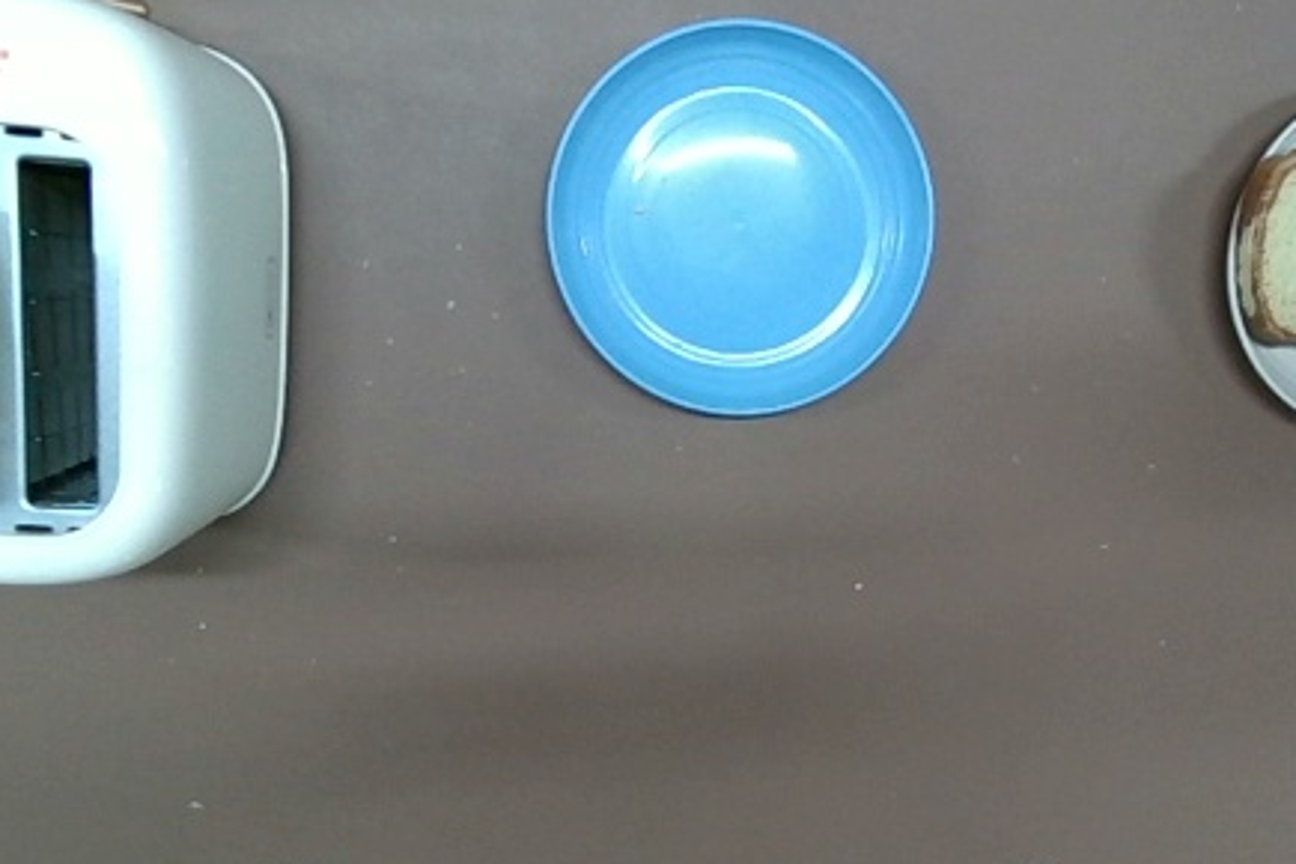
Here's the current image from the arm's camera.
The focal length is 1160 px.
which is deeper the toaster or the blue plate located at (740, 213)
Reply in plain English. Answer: For the toaster versus the blue plate located at (740, 213), the deeper object is the blue plate.
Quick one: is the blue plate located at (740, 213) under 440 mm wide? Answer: yes
